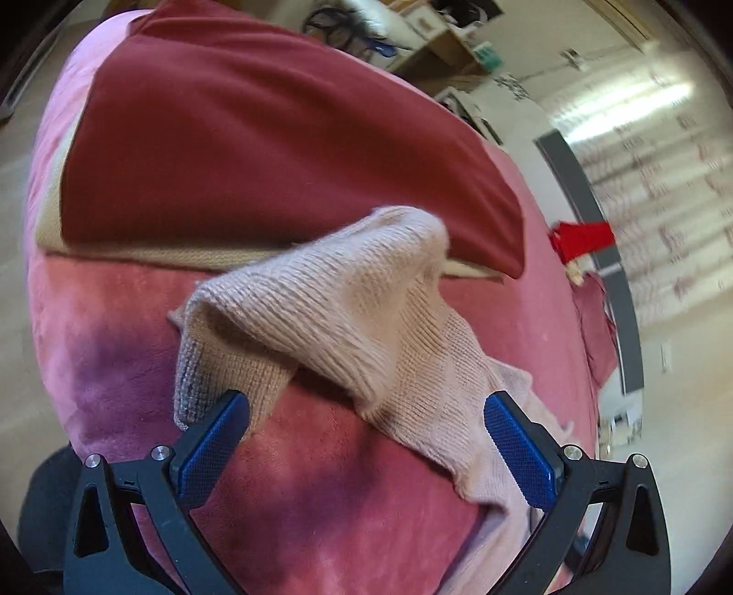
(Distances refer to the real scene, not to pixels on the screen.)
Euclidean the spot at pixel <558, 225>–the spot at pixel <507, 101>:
0.85 m
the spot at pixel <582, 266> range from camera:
1.23 m
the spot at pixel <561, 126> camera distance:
1.10 m
